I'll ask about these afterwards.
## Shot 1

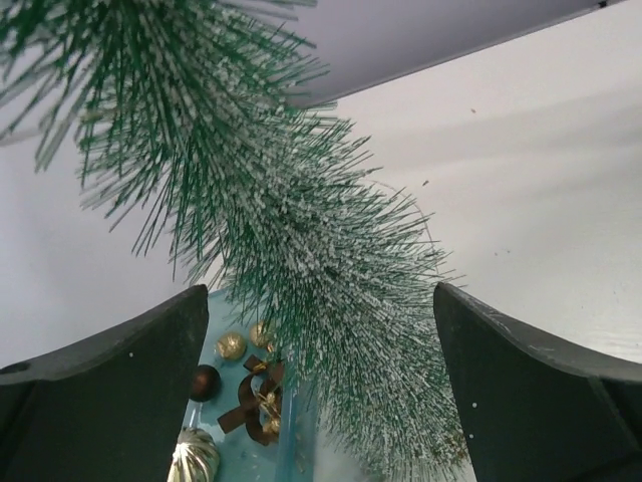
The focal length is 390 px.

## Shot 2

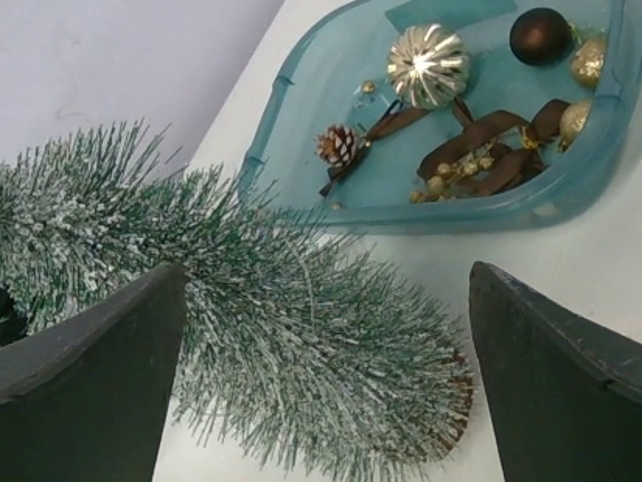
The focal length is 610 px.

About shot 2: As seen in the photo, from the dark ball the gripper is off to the left.
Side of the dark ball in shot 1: left.
